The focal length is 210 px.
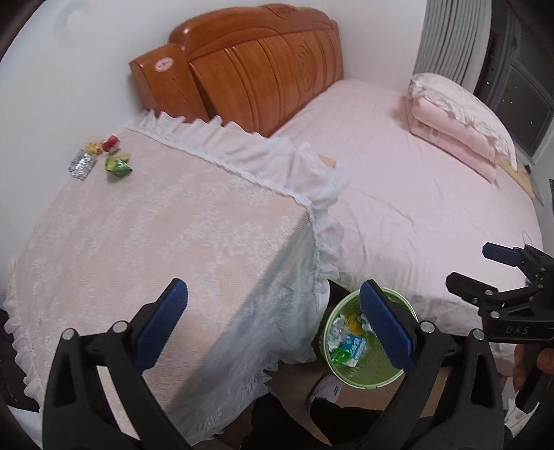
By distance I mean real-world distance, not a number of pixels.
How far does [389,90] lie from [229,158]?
1612mm

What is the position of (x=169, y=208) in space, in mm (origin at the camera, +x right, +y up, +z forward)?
(-152, 24, 288)

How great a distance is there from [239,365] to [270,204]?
0.983ft

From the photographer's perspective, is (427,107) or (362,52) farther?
(362,52)

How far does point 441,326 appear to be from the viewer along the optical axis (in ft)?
1.609

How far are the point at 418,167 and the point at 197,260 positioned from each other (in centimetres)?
94.4

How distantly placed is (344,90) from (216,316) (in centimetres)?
147.0

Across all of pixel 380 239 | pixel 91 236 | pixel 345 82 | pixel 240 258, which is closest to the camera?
pixel 240 258

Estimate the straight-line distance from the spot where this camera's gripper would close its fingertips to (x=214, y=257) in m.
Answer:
0.130

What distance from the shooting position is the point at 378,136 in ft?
2.848

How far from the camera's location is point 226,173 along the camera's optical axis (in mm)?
315

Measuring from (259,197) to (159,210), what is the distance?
0.504 feet

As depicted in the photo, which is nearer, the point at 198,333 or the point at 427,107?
the point at 198,333

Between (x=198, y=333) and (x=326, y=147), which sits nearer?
(x=198, y=333)

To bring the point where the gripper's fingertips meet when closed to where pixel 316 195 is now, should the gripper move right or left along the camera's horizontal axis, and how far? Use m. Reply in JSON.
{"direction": "right", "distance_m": 0.058}

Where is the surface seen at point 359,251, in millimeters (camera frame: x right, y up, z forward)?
(250, -74, 578)

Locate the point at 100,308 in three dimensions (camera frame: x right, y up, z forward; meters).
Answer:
(-0.238, -0.116, 0.207)

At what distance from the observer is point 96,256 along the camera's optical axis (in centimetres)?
25.2

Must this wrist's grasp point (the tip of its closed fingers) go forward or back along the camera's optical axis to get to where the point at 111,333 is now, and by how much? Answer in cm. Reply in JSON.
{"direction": "back", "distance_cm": 7.4}

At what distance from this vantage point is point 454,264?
51.0cm

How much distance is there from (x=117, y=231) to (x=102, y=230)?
4.1cm

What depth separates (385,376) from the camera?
38.0 cm

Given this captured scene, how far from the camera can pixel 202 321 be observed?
0.202 metres

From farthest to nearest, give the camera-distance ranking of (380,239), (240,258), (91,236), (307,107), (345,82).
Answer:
(345,82), (307,107), (380,239), (91,236), (240,258)

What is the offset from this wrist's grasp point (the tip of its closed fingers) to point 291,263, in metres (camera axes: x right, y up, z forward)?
(0.025, -0.016, 0.150)

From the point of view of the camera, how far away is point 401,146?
2.737 ft

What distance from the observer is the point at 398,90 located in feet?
3.909
